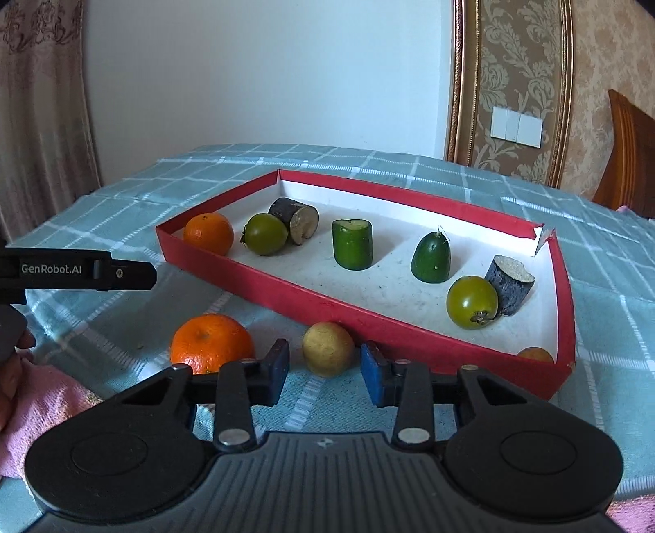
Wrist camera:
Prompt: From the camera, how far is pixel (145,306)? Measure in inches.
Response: 7.9 inches, roughly.

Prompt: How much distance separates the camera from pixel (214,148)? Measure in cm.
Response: Looks like 67.0 centimeters.

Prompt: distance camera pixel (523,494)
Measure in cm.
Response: It's 3.4 centimeters away.

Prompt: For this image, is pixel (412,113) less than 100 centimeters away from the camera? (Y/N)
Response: Y

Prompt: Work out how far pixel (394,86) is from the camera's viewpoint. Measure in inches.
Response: The camera is 28.4 inches from pixel (394,86).

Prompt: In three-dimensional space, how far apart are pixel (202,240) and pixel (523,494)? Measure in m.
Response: Somewhere around 0.243 meters.

